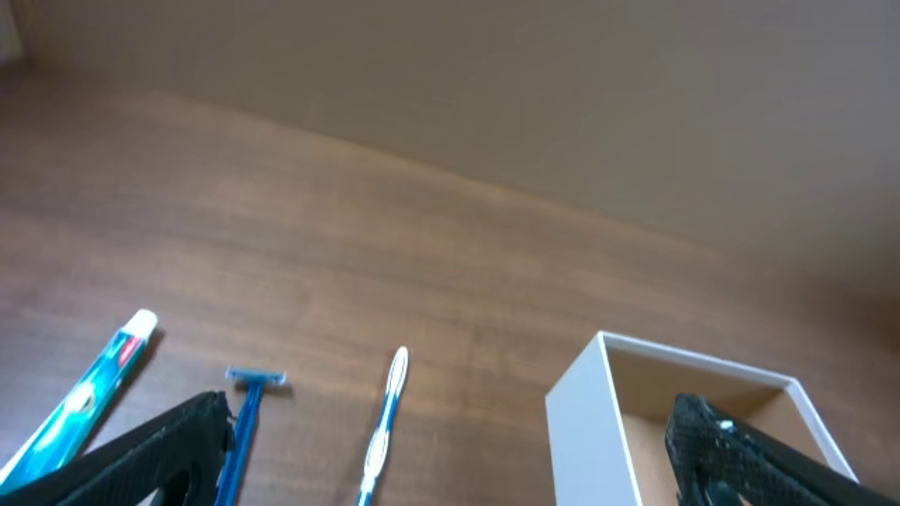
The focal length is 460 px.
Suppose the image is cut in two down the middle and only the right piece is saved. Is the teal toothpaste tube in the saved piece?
No.

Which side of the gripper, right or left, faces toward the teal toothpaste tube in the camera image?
Left.

